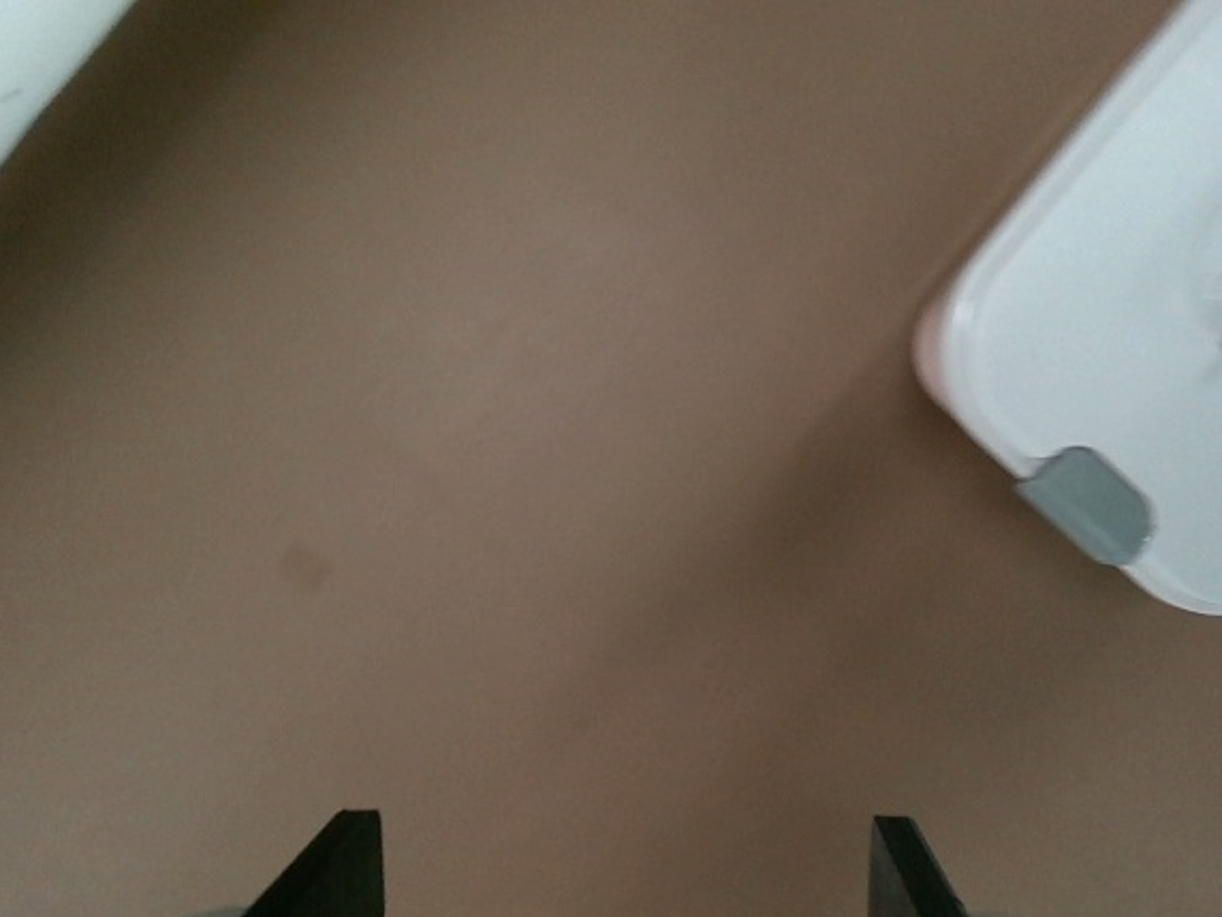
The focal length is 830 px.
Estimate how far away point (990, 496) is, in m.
0.54
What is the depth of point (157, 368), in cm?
49.4
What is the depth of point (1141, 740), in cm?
58.3
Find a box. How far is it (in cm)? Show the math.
Location: (1186, 321)
Edge pixels: (1136, 56), (1136, 584)
Size in pixels = 584 - 56 = 528 px
Actual size ≈ 23.6 cm
Distance = focal length × actual size / size in pixels = 830 × 23.6 / 528 = 37.1 cm
